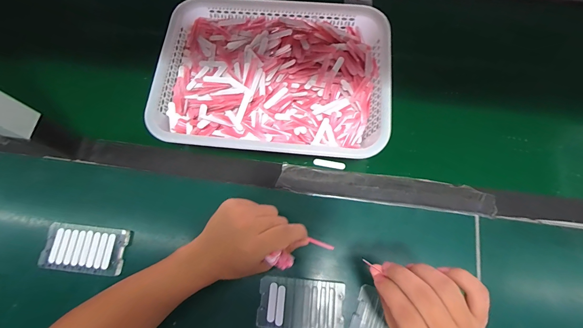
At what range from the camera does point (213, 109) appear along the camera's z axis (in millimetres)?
462

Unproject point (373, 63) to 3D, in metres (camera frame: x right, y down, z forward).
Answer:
(0.137, -0.166, 0.492)

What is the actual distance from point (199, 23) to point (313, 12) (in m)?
0.197

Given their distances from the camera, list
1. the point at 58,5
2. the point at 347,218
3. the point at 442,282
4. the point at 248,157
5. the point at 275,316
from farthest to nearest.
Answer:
the point at 58,5 > the point at 248,157 > the point at 347,218 > the point at 275,316 > the point at 442,282

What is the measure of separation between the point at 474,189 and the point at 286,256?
1.083 feet

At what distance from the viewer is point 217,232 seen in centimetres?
32.7

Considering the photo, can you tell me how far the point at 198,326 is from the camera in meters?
0.430

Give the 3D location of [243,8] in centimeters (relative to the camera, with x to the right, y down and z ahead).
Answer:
(-8.3, -26.7, 50.7)

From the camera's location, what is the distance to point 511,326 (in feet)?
1.478

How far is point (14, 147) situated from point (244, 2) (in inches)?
18.40

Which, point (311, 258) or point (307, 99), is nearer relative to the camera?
point (311, 258)

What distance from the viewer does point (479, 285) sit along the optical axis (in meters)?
0.251

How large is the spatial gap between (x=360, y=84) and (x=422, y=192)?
20.0cm

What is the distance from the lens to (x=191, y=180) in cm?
50.6

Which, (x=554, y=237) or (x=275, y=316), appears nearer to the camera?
(x=275, y=316)

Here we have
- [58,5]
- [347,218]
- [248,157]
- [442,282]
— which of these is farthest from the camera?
[58,5]

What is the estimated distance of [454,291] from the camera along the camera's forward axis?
25.1cm

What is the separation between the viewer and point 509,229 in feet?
1.710

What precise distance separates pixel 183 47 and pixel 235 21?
0.328 feet

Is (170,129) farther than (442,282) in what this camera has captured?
Yes

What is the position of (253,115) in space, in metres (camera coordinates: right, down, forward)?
(-0.060, -0.076, 0.462)

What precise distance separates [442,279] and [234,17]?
0.499 m

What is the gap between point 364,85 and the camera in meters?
0.486
